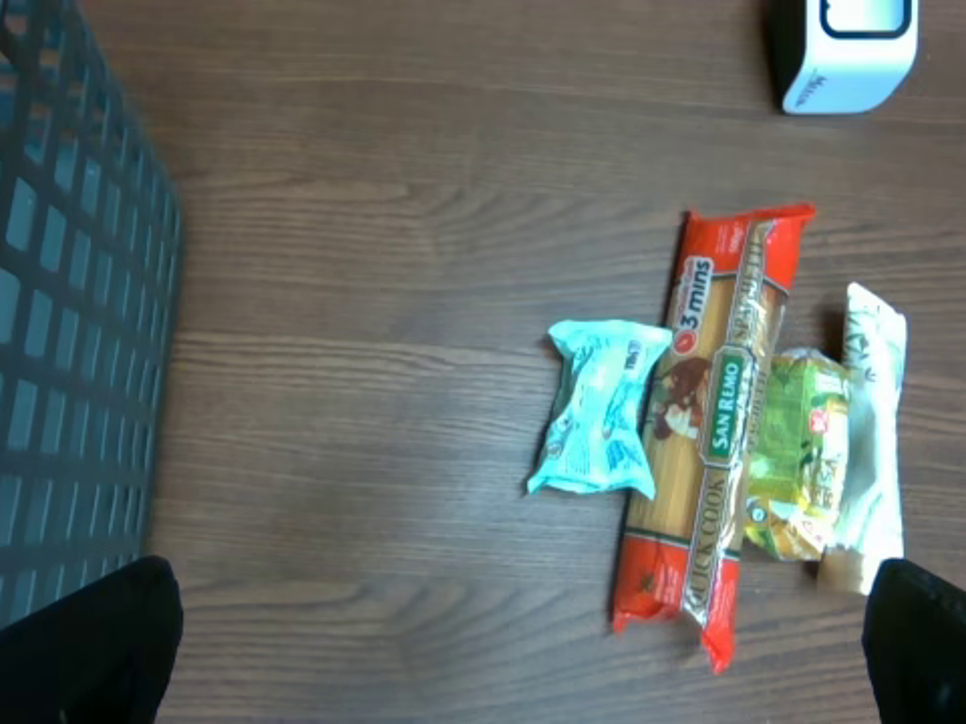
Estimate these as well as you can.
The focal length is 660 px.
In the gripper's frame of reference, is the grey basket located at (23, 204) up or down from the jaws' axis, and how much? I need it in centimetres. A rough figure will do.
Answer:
Up by 2 cm.
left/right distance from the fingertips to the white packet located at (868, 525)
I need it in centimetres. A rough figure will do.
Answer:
Right by 23 cm.
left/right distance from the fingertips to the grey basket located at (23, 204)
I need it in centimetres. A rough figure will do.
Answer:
Left by 18 cm.
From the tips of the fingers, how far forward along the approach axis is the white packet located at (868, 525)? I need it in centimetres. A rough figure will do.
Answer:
~26 cm.
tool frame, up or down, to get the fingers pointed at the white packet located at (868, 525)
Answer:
Down.
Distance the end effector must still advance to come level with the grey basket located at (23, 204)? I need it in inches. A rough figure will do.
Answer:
~7 in.
